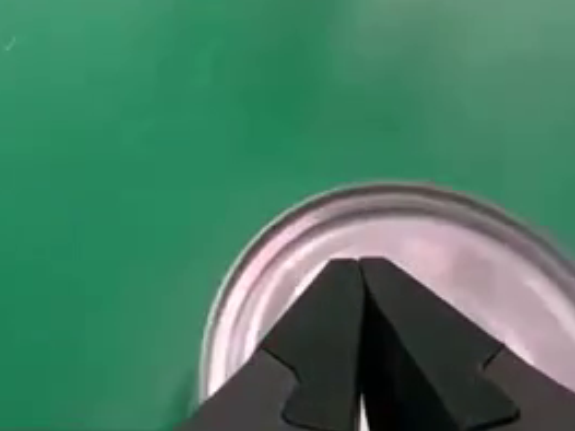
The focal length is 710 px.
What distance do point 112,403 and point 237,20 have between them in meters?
0.118

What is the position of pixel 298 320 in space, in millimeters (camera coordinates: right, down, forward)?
(1, 12, 82)

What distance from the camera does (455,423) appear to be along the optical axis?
61mm

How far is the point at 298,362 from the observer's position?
2.84 inches

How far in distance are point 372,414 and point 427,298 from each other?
17 mm

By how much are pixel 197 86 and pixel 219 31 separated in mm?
24

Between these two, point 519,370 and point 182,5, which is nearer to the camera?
point 519,370

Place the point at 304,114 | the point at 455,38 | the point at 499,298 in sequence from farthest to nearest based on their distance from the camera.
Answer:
the point at 455,38 > the point at 304,114 > the point at 499,298

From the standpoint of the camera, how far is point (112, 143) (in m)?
0.177

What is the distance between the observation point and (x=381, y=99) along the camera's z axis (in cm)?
20.5

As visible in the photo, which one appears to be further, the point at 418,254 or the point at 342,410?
the point at 418,254

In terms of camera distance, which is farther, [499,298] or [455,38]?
[455,38]

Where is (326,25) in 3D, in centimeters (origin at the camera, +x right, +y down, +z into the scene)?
(1.2, -5.9, 21.8)

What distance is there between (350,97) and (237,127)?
3.7 cm

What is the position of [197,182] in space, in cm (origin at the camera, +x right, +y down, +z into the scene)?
(-2.2, -0.8, 17.6)

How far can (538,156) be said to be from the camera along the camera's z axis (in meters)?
0.206

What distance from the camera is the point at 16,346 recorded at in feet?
0.478

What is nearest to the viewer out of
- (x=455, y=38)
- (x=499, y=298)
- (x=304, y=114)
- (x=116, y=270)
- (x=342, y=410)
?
(x=342, y=410)

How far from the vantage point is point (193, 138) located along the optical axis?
183 mm

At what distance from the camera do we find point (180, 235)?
6.59 inches

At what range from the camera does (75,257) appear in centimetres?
15.9
